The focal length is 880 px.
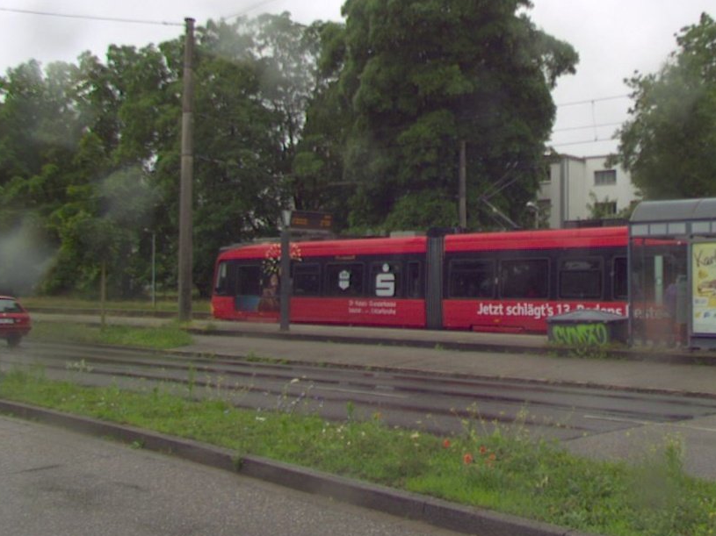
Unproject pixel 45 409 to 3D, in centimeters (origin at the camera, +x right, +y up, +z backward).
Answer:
(-328, -145, -963)

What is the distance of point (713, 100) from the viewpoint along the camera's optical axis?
43873 mm

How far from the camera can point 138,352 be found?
23.5m

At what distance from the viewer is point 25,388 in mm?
11161

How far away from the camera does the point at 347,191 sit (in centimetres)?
5106

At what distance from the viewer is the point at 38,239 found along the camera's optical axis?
7041 cm

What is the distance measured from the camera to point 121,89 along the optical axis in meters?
64.0

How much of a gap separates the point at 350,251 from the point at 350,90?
45.7 ft

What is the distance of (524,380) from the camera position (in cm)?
1538

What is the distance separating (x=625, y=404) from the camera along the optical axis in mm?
11704

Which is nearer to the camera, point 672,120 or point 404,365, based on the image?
point 404,365

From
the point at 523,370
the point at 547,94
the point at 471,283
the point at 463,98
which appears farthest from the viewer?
the point at 463,98

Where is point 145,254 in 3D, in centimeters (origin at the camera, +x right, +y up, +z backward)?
(-1336, 81, -5690)

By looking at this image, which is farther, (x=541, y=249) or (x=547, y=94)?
(x=547, y=94)

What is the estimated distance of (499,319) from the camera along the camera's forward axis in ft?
88.0

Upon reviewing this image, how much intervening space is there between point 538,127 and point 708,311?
31.6 meters

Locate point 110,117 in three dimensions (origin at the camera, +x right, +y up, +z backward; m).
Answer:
(-16.94, 10.14, -61.99)

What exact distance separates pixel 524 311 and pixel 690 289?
9551 millimetres

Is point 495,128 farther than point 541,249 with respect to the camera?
Yes

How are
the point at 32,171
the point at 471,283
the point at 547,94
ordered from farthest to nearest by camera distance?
the point at 32,171 → the point at 547,94 → the point at 471,283

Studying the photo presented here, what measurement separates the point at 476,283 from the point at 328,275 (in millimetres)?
5661

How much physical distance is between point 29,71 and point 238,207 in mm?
34111

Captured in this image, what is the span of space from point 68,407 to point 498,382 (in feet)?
27.3
